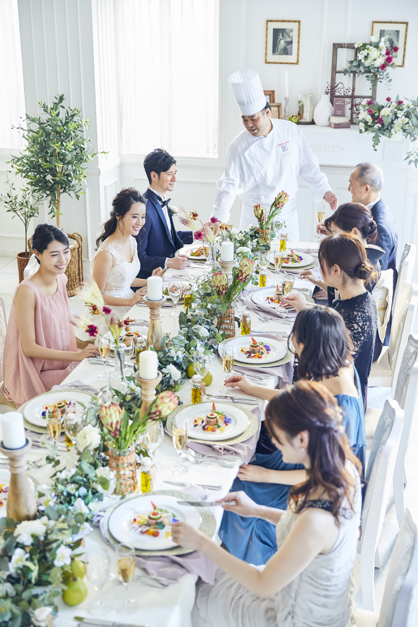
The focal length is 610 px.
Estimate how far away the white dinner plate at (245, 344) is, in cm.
255.9
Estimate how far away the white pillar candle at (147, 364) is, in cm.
169.6
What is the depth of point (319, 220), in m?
3.738
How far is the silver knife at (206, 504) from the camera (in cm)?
161.2
